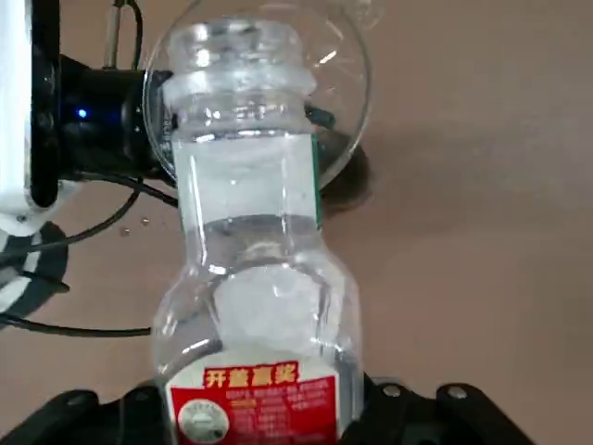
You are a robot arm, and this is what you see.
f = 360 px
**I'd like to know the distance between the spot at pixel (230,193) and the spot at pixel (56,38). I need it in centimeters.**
16.3

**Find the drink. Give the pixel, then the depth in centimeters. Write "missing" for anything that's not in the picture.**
(251,279), 10.5 centimetres

